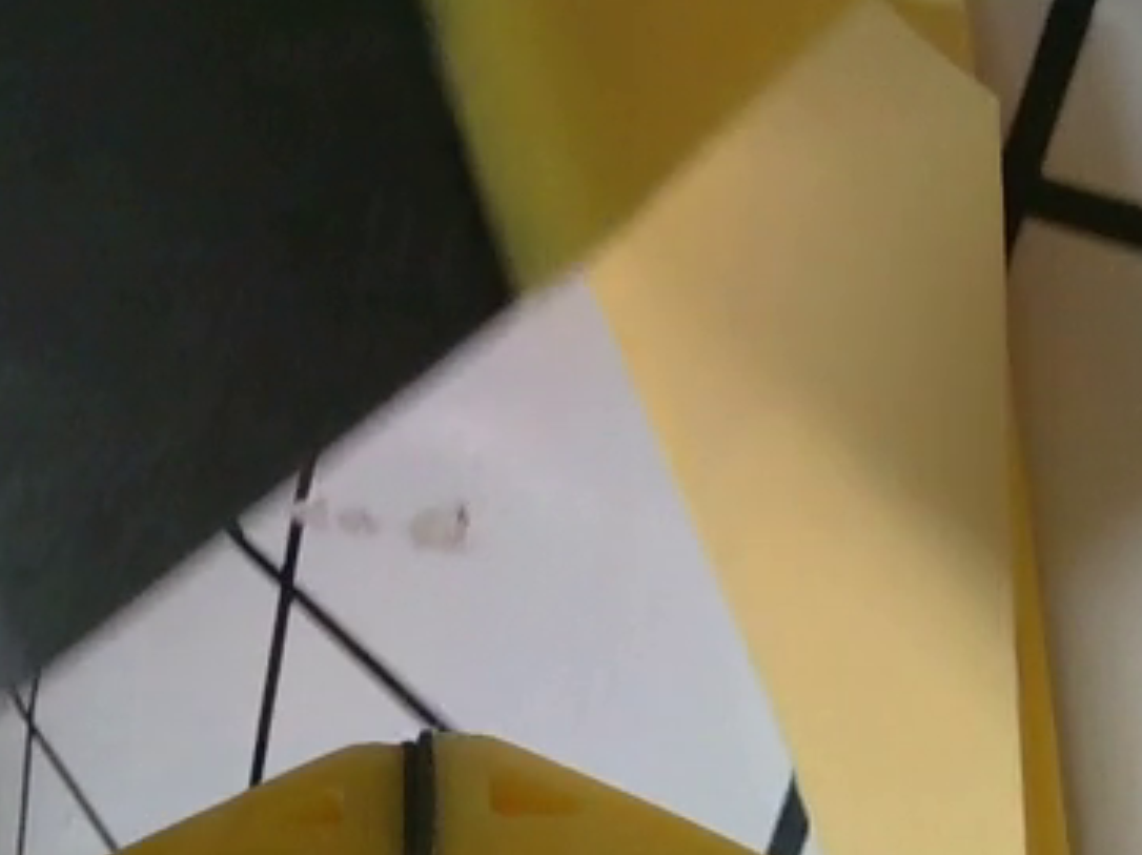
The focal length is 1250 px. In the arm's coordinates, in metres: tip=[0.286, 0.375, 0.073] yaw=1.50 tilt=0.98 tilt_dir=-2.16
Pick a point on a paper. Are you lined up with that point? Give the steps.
Paper: at (869, 528)
Spot straight below the gripper: (877, 656)
Error right in the image ≈ 0.000 m
Error up in the image ≈ 0.014 m
Image right, in the arm's axes = (cos(yaw), sin(yaw)) = (cos(1.50), sin(1.50)) = (0.071, 0.997)
Image up, in the arm's axes = (-sin(yaw), cos(yaw)) = (-0.997, 0.071)
Move = error right × image right + error up × image up = 0.000 × (0.071, 0.997) + 0.014 × (-0.997, 0.071) = (-0.014, 0.001) m
Target = tip + move = (0.286, 0.375) + (-0.014, 0.001) = (0.272, 0.376) m
Length of the move = √((-0.014)² + 0.001²) = 0.014 m
Lined up (within 0.02 m)? 0.014 < 0.02, so yes
